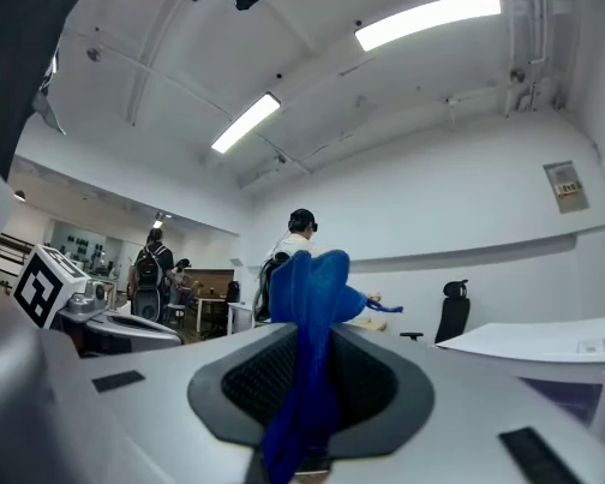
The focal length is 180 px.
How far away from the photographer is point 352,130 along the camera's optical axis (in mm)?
2105

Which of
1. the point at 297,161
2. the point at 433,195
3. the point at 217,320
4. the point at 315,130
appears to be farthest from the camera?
the point at 217,320

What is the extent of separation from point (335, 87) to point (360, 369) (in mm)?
2464

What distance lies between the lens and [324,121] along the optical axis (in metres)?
2.159

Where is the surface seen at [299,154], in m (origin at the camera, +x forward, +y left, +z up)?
(2.735, 0.058, 1.416)

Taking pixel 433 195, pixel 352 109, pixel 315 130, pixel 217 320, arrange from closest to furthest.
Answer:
pixel 433 195 → pixel 352 109 → pixel 315 130 → pixel 217 320

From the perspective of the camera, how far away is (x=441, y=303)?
4.974 ft

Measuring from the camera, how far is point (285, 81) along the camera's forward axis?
68.77 inches

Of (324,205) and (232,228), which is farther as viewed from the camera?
(232,228)

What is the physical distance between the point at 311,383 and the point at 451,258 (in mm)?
2095

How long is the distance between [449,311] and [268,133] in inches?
124.15

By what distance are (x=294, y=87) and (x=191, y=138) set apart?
213.5cm

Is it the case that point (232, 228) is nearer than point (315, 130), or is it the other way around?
point (315, 130)

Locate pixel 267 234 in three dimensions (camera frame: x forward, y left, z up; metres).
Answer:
(3.503, 0.693, 0.138)

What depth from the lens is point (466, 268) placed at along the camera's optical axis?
141.4 centimetres

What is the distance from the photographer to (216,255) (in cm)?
426.7

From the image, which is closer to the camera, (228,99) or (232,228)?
(228,99)

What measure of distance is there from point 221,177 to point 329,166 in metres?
2.293

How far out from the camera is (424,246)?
5.532ft

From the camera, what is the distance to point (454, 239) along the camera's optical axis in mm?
1489

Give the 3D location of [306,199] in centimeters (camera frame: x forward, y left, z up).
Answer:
(298.2, -6.8, 70.7)

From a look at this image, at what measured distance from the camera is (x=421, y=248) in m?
1.701

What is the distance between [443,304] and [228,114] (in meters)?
3.556
